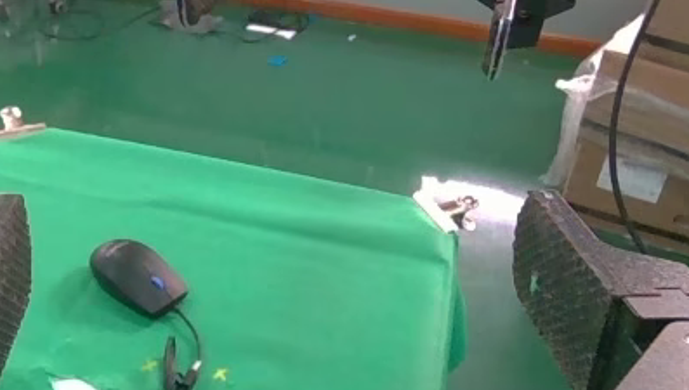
Distance from camera to the point at (87, 110): does it exceed 4 m? Return a boolean.
=> false
what depth is the black mouse at (137, 274) at
I need it in metres.
=> 0.70
Now find how far the point at (231, 97) is from the point at (89, 115). I need it in metres.
=> 0.49
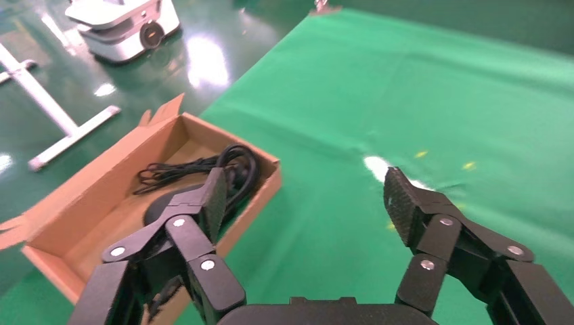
Distance from camera to the box at (81, 196): does it exceed 0.18 m? Return a boolean.
=> true
what depth is the point at (136, 136) at
I need it in metres.
=> 0.42
Now find how far the box at (81, 196) is from the point at (247, 111). I need it in metres.
=> 0.26
